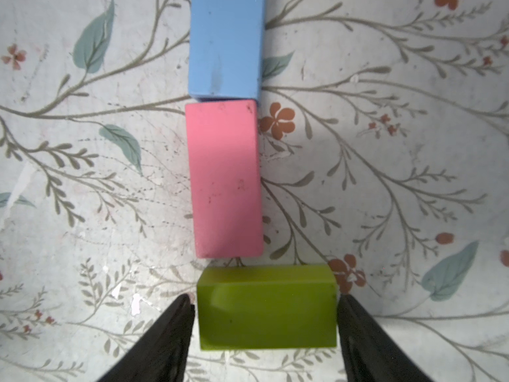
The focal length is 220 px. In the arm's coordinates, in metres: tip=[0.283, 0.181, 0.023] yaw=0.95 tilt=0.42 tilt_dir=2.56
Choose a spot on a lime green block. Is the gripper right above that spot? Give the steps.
Lime green block: pixel (266, 308)
Going straight down, the gripper lands at: (268, 306)
Offset right in the image: about -0.001 m
Offset up in the image: about 0.001 m
Image right, in the arm's axes = (cos(yaw), sin(yaw)) = (cos(0.95), sin(0.95)) = (0.582, 0.813)
Image up, in the arm's axes = (-sin(yaw), cos(yaw)) = (-0.813, 0.582)
Move = offset right * image right + offset up * image up = -0.001 * (0.582, 0.813) + 0.001 * (-0.813, 0.582) = (-0.001, 0.000) m
Target = tip + move = (0.283, 0.181) + (-0.001, 0.000) = (0.282, 0.181) m
Distance to move = sqrt((-0.001)^2 + 0.000^2) = 0.001 m
Lined up (within 0.02 m)? 0.001 < 0.02, so yes
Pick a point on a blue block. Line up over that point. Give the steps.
Blue block: pixel (225, 41)
Going straight down, the gripper lands at: (268, 306)
Offset right in the image: about -0.017 m
Offset up in the image: about 0.101 m
Image right, in the arm's axes = (cos(yaw), sin(yaw)) = (cos(0.95), sin(0.95)) = (0.582, 0.813)
Image up, in the arm's axes = (-sin(yaw), cos(yaw)) = (-0.813, 0.582)
Move = offset right * image right + offset up * image up = -0.017 * (0.582, 0.813) + 0.101 * (-0.813, 0.582) = (-0.092, 0.045) m
Target = tip + move = (0.283, 0.181) + (-0.092, 0.045) = (0.191, 0.226) m
Distance to move = sqrt((-0.092)^2 + 0.045^2) = 0.102 m
Already lined up (within 0.02 m)? 0.102 >= 0.02, so no
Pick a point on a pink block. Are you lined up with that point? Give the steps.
Pink block: pixel (223, 178)
Going straight down, the gripper lands at: (268, 306)
Offset right in the image: about -0.018 m
Offset up in the image: about 0.051 m
Image right, in the arm's axes = (cos(yaw), sin(yaw)) = (cos(0.95), sin(0.95)) = (0.582, 0.813)
Image up, in the arm's axes = (-sin(yaw), cos(yaw)) = (-0.813, 0.582)
Move = offset right * image right + offset up * image up = -0.018 * (0.582, 0.813) + 0.051 * (-0.813, 0.582) = (-0.052, 0.015) m
Target = tip + move = (0.283, 0.181) + (-0.052, 0.015) = (0.231, 0.196) m
Distance to move = sqrt((-0.052)^2 + 0.015^2) = 0.054 m
Lined up (within 0.02 m)? 0.054 >= 0.02, so no
